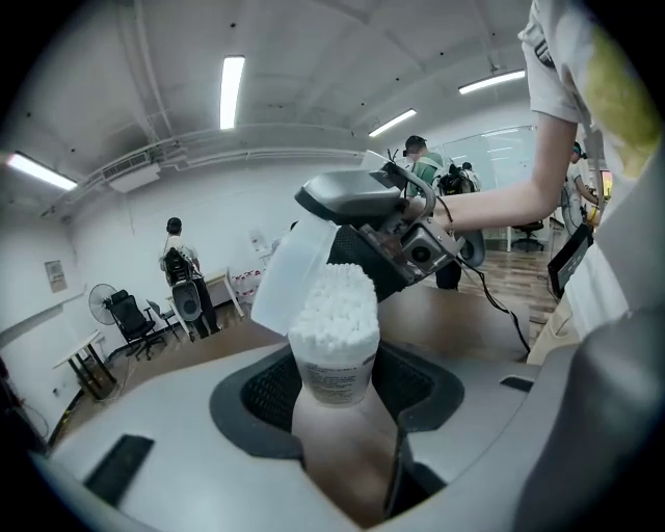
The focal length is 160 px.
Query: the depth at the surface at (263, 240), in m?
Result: around 2.98 meters
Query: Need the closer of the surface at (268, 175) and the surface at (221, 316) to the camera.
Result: the surface at (221, 316)
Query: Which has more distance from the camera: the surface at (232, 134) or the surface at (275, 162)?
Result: the surface at (275, 162)
